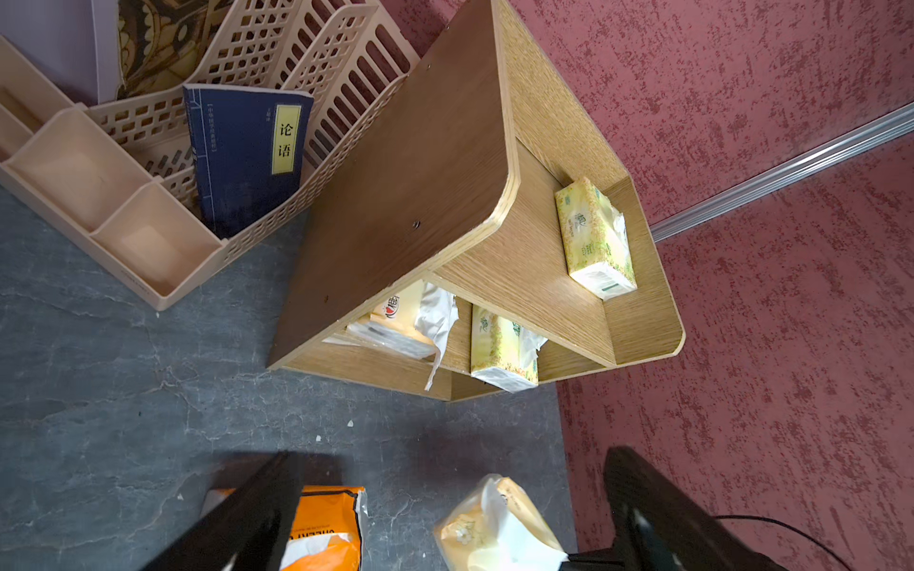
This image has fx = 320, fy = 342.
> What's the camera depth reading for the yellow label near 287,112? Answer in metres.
Around 0.39 m
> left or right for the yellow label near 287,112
Left
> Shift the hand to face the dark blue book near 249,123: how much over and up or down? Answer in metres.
Left 0.23 m, up 0.07 m
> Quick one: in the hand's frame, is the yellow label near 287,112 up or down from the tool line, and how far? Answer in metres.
Up 0.09 m
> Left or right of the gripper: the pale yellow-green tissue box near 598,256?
Right
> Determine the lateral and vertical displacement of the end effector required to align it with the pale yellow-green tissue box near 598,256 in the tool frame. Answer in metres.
Right 0.16 m, down 0.05 m
